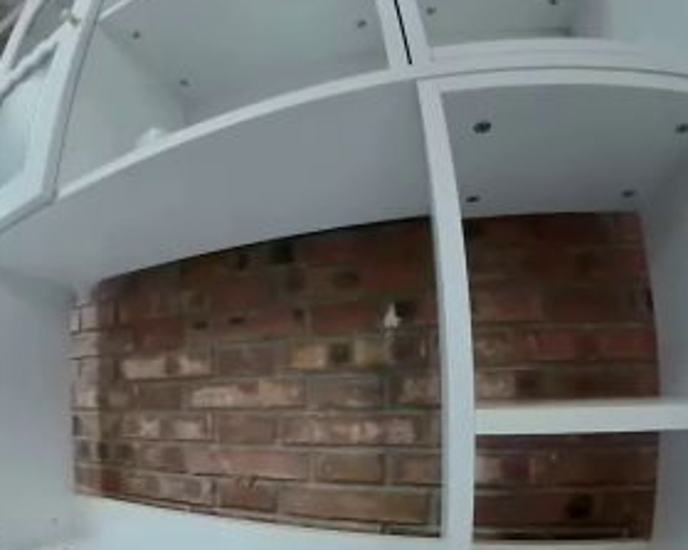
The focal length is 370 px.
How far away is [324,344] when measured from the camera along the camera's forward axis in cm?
57.5

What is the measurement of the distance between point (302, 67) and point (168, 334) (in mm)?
531

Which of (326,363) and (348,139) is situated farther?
(326,363)

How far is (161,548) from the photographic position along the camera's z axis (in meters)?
0.443

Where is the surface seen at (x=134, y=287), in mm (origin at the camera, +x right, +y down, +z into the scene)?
(-423, 7, 702)

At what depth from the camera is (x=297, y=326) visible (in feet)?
1.947

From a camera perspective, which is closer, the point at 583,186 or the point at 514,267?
the point at 583,186

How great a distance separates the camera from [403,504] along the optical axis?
474 millimetres

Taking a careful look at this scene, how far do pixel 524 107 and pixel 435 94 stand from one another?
0.073 metres

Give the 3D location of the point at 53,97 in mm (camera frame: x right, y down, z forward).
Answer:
(-367, -263, 418)

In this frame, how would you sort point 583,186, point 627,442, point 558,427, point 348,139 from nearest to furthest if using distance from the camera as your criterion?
1. point 558,427
2. point 348,139
3. point 583,186
4. point 627,442

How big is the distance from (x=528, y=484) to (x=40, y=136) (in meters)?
0.806

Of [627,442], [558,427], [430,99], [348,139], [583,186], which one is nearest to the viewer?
[558,427]

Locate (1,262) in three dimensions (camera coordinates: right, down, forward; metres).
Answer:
(-0.566, -0.062, 0.495)

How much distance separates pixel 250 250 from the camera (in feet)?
2.149

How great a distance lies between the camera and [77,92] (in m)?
0.437

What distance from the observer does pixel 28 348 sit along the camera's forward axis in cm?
53.3

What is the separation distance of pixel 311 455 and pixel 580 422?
428 mm

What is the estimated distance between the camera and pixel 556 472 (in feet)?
1.469

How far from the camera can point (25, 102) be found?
0.474 meters

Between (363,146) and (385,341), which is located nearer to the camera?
(363,146)

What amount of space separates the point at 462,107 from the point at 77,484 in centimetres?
94.5

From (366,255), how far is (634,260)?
0.406 metres
